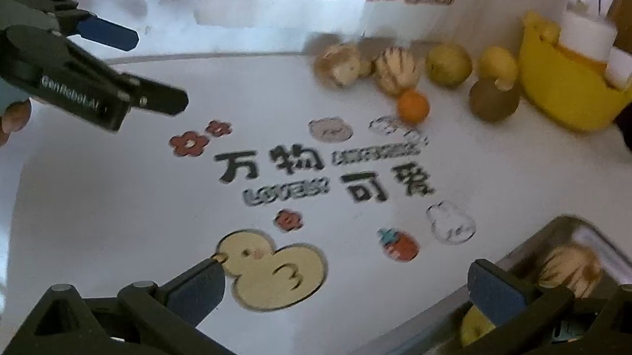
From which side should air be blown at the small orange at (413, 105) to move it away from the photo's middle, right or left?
Left.

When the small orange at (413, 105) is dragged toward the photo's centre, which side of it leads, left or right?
Left.

